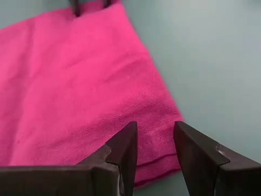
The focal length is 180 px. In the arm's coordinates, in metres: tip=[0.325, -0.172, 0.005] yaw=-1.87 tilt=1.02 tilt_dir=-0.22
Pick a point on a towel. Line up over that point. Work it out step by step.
Towel: at (57, 86)
Spot straight below the gripper: (157, 139)
Offset right in the image ~ -0.084 m
Offset up in the image ~ 0.052 m
Image right, in the arm's axes = (cos(yaw), sin(yaw)) = (cos(-1.87), sin(-1.87)) = (-0.295, -0.956)
Image up, in the arm's axes = (-sin(yaw), cos(yaw)) = (0.956, -0.295)
Move = offset right * image right + offset up * image up = -0.084 * (-0.295, -0.956) + 0.052 * (0.956, -0.295) = (0.074, 0.065) m
Target = tip + move = (0.325, -0.172) + (0.074, 0.065) = (0.399, -0.107) m
Distance to move = sqrt(0.074**2 + 0.065**2) = 0.098 m
Already lined up (within 0.02 m)? 0.098 >= 0.02, so no
